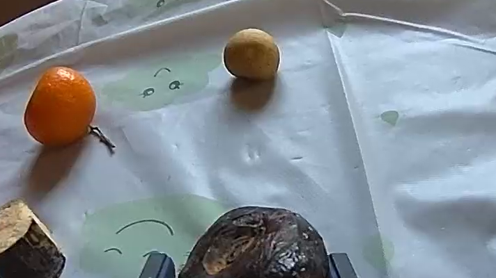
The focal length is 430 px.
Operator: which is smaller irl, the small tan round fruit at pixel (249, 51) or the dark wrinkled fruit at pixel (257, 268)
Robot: small tan round fruit
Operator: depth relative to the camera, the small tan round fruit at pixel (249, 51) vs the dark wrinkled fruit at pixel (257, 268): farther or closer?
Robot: farther
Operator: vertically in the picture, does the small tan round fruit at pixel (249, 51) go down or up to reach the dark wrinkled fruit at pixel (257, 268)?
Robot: down
